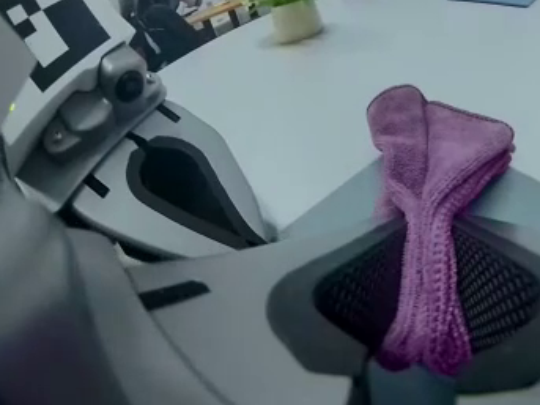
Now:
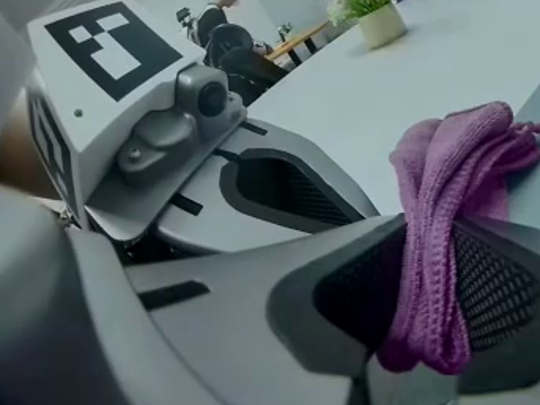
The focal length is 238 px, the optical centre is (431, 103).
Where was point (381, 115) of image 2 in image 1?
[232, 139]
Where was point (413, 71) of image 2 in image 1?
[288, 90]
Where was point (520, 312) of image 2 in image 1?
on the gripper
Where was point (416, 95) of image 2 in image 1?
[271, 125]
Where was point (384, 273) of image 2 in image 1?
on the gripper
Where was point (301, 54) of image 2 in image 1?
[242, 17]
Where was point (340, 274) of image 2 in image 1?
on the gripper
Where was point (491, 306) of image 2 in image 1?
on the gripper
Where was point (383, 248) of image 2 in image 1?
on the gripper
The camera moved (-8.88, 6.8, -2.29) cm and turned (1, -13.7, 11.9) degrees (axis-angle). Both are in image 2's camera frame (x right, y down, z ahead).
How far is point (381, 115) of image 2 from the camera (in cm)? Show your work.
In image 1: (232, 139)
Lens distortion: too large to triangulate
Depth ≈ 28.3 cm
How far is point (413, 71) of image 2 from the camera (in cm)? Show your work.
In image 1: (288, 90)
Lens distortion: too large to triangulate
Depth ≈ 35.0 cm
